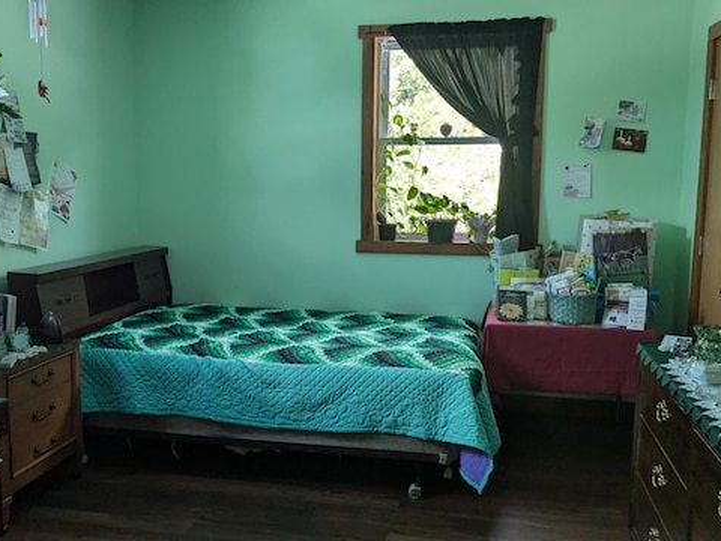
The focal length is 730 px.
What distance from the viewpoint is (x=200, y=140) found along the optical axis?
14.4ft

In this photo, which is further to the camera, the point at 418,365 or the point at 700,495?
the point at 418,365

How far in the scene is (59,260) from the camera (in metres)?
3.66

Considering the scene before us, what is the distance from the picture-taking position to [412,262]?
423cm

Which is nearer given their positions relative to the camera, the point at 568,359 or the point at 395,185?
the point at 568,359

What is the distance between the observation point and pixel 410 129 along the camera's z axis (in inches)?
166

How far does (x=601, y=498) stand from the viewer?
123 inches

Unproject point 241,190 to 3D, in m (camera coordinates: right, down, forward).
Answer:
(-0.72, -0.48, 4.37)

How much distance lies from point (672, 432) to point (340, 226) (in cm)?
248

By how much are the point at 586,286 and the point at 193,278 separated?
91.2 inches

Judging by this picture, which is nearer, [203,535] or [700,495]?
[700,495]

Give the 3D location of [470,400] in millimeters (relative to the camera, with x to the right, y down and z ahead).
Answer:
(445, 526, 2998)

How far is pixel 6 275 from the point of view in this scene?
325 cm

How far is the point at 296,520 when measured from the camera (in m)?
2.87

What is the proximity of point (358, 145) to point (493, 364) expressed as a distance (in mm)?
1487

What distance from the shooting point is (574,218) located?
13.4 ft

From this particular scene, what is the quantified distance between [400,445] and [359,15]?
7.89ft

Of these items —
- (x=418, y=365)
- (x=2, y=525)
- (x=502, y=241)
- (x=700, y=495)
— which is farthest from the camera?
(x=502, y=241)

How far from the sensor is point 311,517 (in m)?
2.90

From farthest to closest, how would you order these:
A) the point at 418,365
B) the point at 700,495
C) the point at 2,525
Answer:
1. the point at 418,365
2. the point at 2,525
3. the point at 700,495

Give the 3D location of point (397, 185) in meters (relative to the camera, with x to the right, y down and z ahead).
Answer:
(0.21, -0.50, 4.29)

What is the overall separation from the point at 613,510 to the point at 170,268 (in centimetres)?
284

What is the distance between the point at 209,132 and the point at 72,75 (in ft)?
2.89
